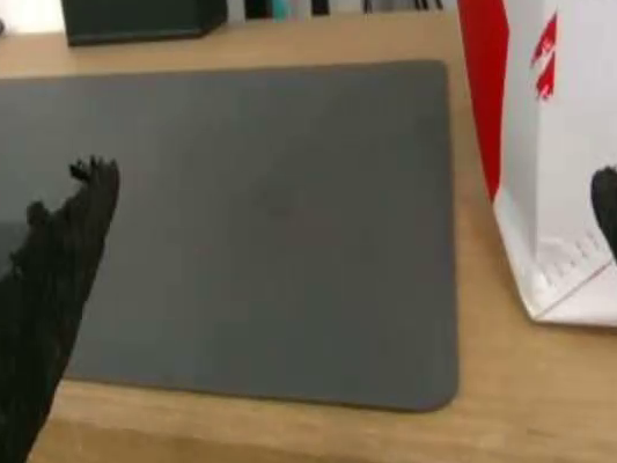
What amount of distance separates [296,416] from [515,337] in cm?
8.9

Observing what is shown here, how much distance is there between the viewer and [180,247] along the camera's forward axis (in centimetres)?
30.2

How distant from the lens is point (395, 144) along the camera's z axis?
385 mm

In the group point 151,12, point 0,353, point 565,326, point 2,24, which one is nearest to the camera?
point 0,353

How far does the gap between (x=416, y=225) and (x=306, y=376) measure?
10.7 cm

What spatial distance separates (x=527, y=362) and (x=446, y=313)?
0.037 metres

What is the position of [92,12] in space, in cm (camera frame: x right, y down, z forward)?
(-29.6, -22.5, 75.5)

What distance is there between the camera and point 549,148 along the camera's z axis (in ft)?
0.668

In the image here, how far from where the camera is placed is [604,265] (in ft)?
0.677

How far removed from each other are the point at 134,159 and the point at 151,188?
5.4 cm

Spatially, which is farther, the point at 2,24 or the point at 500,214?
the point at 2,24

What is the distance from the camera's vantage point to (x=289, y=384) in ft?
0.701

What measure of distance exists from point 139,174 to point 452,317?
0.782 ft

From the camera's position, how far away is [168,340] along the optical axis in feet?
0.788

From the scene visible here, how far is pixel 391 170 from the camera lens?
354mm

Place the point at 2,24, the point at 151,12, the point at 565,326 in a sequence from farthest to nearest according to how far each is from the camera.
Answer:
the point at 2,24
the point at 151,12
the point at 565,326

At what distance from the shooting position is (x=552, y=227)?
21.1 cm

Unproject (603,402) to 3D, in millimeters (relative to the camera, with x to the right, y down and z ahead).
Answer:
(101, 44, 195)

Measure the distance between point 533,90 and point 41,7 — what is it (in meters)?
0.910

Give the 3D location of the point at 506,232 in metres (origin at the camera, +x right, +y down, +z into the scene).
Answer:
(0.083, 0.000, 0.236)

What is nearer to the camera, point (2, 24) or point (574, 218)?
point (574, 218)

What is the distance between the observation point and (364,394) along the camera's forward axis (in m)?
0.206

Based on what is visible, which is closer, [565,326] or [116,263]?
[565,326]
